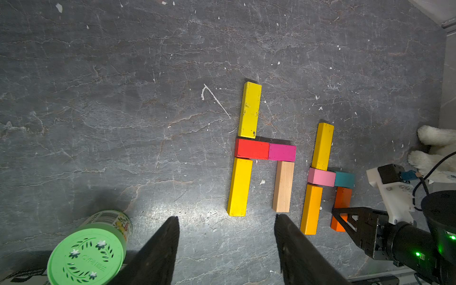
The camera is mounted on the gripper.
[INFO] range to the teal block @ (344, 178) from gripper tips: 360 mm
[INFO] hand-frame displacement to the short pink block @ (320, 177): right: 190 mm, then down: 128 mm, then forward: 193 mm
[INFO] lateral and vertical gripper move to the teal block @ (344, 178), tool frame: right: 255 mm, then down: 145 mm
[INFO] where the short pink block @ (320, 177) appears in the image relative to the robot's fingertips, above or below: above
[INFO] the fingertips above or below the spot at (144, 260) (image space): above
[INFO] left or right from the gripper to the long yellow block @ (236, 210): right
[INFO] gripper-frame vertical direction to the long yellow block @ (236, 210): down
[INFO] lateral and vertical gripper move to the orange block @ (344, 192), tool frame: right: 256 mm, then down: 171 mm
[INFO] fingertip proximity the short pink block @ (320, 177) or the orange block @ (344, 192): the short pink block
